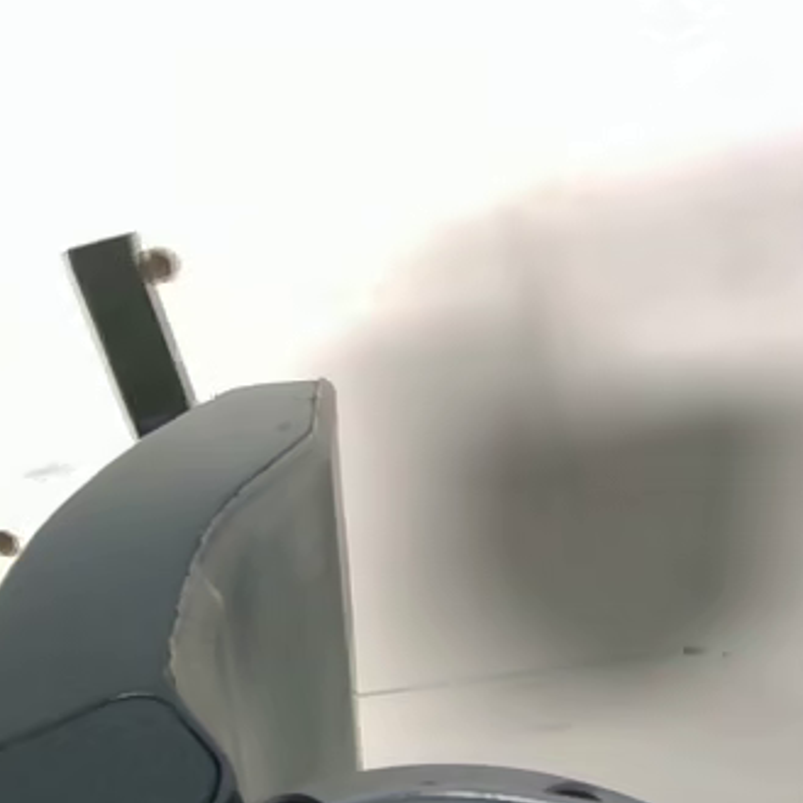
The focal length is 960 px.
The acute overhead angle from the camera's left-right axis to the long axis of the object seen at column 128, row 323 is 77°.
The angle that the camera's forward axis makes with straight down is 21°.
